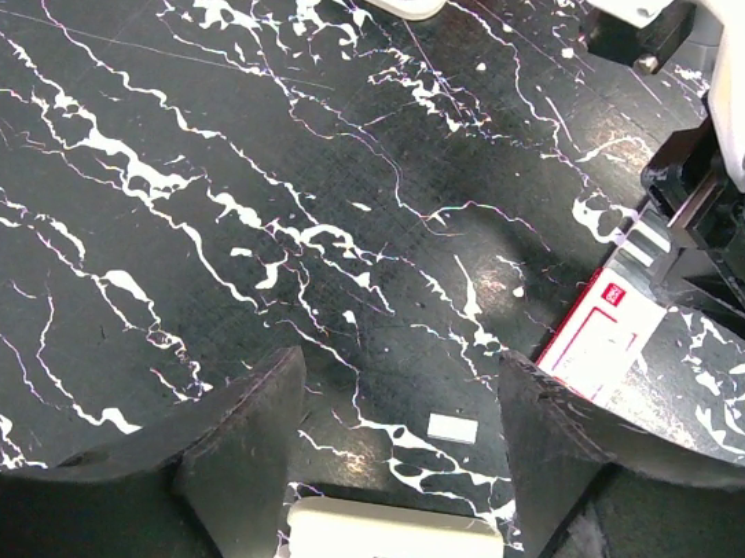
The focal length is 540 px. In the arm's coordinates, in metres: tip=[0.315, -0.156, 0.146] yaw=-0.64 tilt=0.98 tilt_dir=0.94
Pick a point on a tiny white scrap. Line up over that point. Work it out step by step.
Tiny white scrap: pixel (444, 426)
Spot straight below the gripper: (403, 360)
Error right in the image ~ 0.021 m
Error up in the image ~ -0.034 m
Image right, in the arm's axes = (cos(yaw), sin(yaw)) = (cos(-0.64), sin(-0.64)) = (0.802, -0.597)
Image up, in the arm's axes = (-sin(yaw), cos(yaw)) = (0.597, 0.802)
Move = error right * image right + error up * image up = 0.021 * (0.802, -0.597) + (-0.034) * (0.597, 0.802) = (-0.003, -0.040) m
New position = tip + move = (0.315, -0.156) + (-0.003, -0.040) = (0.312, -0.196) m
Distance to move = sqrt((-0.003)**2 + (-0.040)**2) = 0.040 m
Lined up before the move (within 0.02 m)? 0.040 >= 0.02, so no
